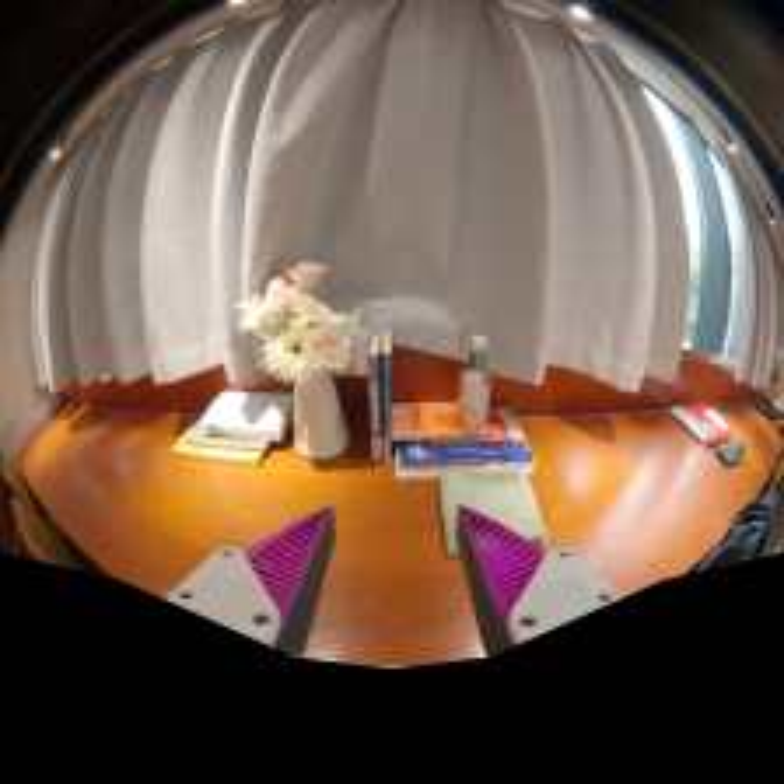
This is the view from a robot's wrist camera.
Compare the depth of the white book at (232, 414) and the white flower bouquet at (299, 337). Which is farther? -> the white book
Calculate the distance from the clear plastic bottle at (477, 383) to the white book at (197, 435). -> ~27.0 inches
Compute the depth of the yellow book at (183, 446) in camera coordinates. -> ~25.4 inches
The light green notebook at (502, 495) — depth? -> ~20.4 inches
